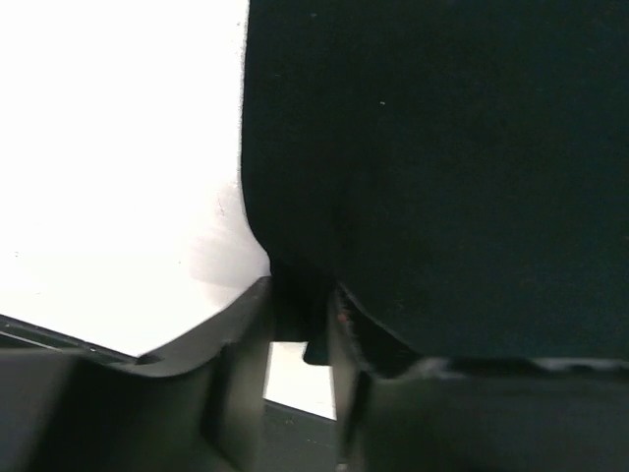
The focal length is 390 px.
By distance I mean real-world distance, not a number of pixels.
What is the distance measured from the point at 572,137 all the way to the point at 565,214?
28 mm

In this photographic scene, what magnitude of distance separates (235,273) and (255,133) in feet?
0.180

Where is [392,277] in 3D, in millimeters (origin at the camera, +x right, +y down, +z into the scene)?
(30, 14, 147)

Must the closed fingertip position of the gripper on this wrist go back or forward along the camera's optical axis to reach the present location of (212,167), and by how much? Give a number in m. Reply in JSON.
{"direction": "back", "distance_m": 0.024}

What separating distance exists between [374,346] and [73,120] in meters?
0.111

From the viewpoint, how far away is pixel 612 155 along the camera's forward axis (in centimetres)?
12.1

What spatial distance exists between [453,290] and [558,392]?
0.404ft

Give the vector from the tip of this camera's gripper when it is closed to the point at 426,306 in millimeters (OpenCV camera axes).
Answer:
(50, 9, 4)

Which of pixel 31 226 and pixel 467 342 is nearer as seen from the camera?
pixel 31 226

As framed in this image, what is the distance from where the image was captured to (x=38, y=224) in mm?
137

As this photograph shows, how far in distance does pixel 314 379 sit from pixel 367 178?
0.101 metres

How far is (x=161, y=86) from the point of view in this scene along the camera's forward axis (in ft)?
0.367

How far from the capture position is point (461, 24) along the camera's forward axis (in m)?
0.102

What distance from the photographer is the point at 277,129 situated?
11.8 centimetres

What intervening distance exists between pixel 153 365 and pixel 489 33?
114mm

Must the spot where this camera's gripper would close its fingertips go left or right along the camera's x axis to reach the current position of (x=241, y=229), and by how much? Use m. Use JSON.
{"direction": "left", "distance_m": 0.020}

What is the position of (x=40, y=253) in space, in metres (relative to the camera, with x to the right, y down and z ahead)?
(-0.102, 0.005, 0.143)

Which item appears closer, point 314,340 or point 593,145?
point 593,145

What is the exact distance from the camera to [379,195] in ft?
0.425

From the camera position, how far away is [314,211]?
13.3 cm

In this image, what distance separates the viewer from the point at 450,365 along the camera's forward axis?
1.30 inches

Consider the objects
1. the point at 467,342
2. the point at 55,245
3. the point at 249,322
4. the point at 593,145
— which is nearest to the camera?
the point at 249,322

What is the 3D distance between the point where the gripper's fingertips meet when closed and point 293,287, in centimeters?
0.3

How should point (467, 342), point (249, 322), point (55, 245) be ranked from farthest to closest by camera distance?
point (467, 342) → point (55, 245) → point (249, 322)

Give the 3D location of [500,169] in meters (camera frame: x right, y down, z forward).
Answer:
(0.061, -0.023, 0.124)

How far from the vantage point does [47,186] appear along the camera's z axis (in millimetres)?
129

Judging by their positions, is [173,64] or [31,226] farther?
[31,226]
